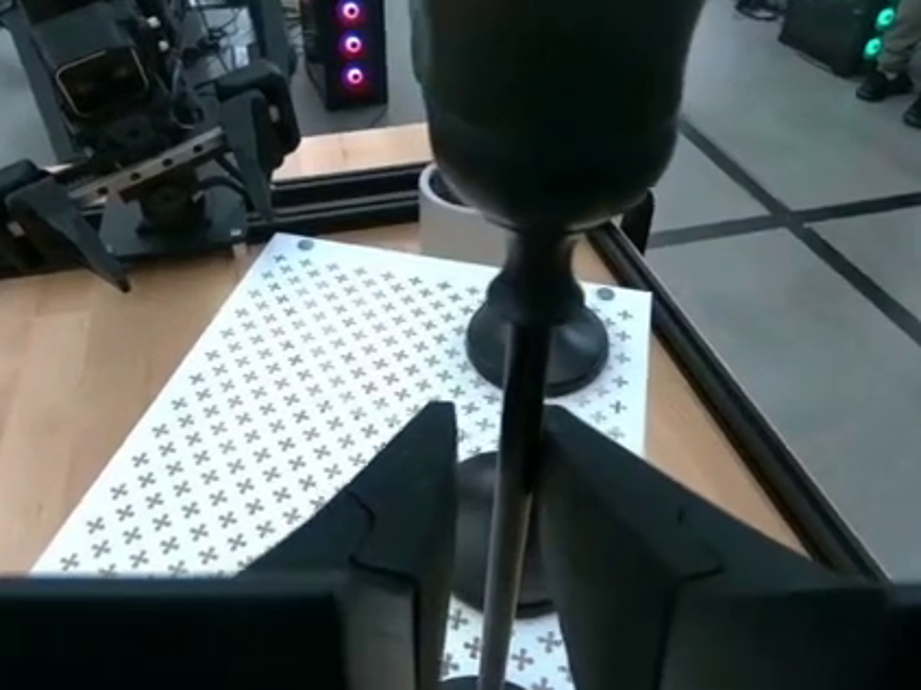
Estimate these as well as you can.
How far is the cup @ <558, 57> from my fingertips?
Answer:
59 mm
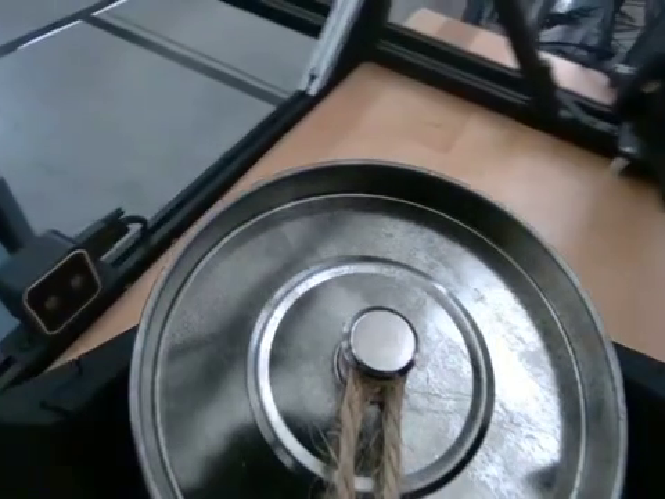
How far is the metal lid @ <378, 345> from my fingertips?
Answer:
34 mm
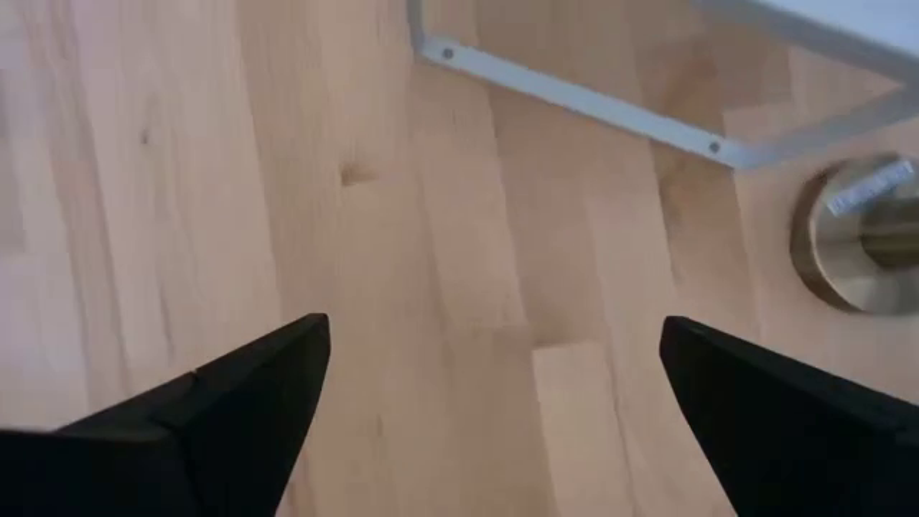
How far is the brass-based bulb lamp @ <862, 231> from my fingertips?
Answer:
278 mm
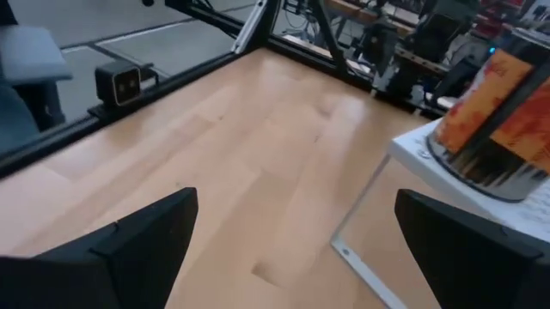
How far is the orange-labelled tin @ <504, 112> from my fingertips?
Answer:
142 mm
